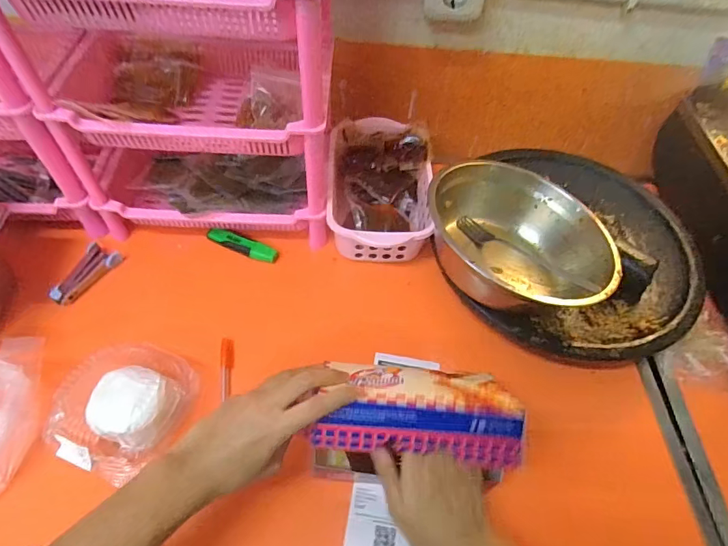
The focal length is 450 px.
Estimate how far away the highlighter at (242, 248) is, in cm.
60.0
